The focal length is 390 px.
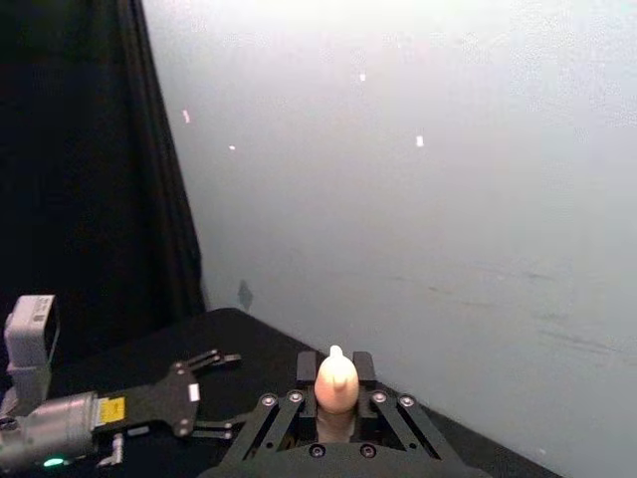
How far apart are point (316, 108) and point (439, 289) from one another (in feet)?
1.001

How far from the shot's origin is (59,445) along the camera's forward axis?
348 millimetres

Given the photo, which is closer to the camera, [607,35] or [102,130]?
[607,35]

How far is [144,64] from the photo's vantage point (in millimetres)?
911

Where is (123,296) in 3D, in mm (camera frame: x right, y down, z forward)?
(-468, 139, 950)

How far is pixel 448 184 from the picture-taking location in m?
0.438

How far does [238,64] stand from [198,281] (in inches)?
22.77

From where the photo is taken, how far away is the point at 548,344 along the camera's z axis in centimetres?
39.6

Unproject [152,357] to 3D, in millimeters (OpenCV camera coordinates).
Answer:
(-314, 227, 750)

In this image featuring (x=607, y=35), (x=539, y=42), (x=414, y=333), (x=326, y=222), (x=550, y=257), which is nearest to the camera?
(x=607, y=35)

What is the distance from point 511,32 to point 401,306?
13.34 inches

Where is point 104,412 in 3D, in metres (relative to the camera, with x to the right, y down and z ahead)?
(-0.205, 0.168, 0.376)

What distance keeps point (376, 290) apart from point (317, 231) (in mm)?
140

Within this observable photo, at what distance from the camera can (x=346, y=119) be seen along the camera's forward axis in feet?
1.727

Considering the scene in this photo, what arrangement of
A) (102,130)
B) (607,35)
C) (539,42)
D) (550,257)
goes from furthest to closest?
(102,130), (550,257), (539,42), (607,35)

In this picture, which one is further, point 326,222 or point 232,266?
point 232,266

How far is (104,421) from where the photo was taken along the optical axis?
1.209 ft

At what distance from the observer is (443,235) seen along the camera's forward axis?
0.458 m

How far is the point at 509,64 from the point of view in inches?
14.16

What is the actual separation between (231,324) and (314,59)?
1.840ft

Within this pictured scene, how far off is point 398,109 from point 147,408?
42.2 cm

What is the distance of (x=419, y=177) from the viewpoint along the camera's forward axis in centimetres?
46.3

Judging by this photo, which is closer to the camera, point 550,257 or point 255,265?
point 550,257
